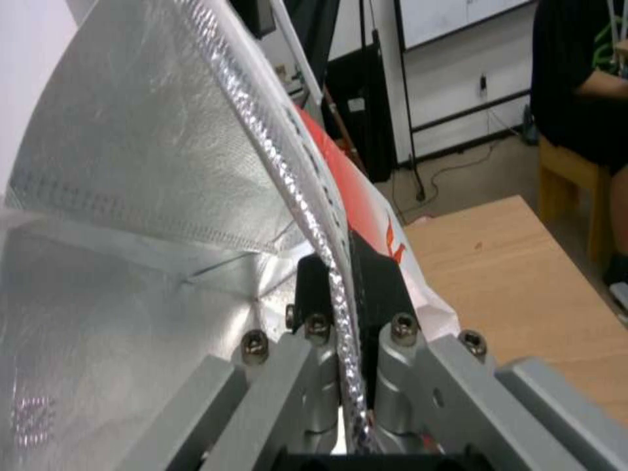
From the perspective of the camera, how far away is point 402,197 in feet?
8.40

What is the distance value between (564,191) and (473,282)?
1.66m

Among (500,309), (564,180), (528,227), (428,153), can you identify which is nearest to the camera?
(500,309)

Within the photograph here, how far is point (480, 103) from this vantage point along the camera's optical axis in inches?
104.75

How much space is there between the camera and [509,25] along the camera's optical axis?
2.42m

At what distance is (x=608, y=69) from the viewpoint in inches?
52.10

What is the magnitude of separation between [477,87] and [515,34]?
374 millimetres

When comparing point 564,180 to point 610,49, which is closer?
point 610,49

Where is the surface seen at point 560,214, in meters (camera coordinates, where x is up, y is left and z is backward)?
(0.094, -1.425, -1.819)

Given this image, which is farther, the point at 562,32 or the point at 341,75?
the point at 341,75

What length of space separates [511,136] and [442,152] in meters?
0.59

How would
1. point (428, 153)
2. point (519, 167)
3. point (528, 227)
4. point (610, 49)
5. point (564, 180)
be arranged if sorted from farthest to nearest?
1. point (428, 153)
2. point (519, 167)
3. point (564, 180)
4. point (610, 49)
5. point (528, 227)

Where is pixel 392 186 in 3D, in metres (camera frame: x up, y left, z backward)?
(0.323, -0.659, -2.747)

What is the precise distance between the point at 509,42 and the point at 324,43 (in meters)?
2.08

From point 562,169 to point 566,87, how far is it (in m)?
0.33

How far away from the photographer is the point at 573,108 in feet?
4.52

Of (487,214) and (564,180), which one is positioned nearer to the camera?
(487,214)

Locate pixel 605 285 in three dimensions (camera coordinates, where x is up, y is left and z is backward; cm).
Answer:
(-16.8, -130.0, -140.2)

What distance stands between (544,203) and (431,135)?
3.660 ft

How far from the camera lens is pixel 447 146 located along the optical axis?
2786mm

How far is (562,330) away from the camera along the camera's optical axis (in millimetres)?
449

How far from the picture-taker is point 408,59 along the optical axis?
101.39 inches

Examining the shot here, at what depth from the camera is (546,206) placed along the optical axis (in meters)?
1.81
